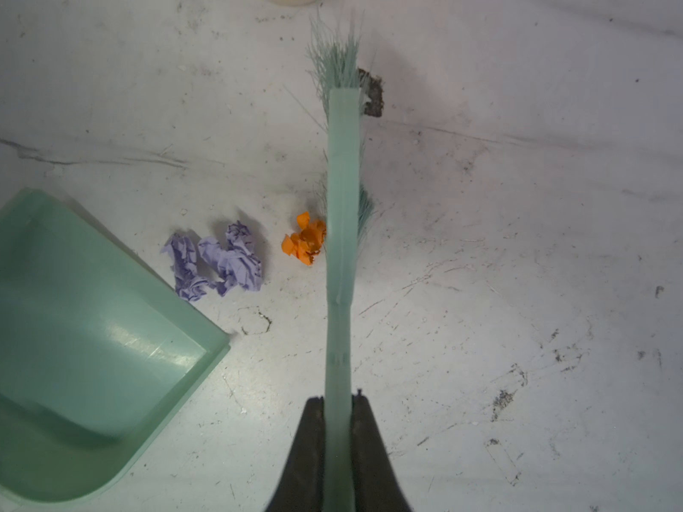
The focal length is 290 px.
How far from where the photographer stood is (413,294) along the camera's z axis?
8.75 inches

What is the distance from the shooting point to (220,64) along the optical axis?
0.581ft

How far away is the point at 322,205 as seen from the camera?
0.201m

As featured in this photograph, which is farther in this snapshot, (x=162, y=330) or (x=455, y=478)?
(x=455, y=478)

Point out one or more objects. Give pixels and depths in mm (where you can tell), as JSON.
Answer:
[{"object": "green dustpan", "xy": [62, 346], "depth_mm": 181}, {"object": "green brush", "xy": [342, 177]}]

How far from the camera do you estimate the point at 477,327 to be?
23.6 centimetres

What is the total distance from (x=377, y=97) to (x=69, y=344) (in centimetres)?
25.5

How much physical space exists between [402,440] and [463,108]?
0.803 ft

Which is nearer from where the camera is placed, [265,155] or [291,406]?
[265,155]

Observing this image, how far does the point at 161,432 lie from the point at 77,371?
6.7 centimetres

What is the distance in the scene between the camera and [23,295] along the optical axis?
0.566ft

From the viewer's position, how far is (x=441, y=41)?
20.0cm

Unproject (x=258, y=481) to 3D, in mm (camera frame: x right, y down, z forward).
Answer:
(-63, 159, 220)

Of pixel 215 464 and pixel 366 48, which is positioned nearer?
pixel 366 48

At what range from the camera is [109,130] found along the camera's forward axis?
17.1cm

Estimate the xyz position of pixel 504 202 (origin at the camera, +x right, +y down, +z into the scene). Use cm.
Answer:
(12.6, -4.0, 22.6)

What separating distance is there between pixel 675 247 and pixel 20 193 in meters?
0.498

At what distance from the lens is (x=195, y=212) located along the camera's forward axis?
0.187 m
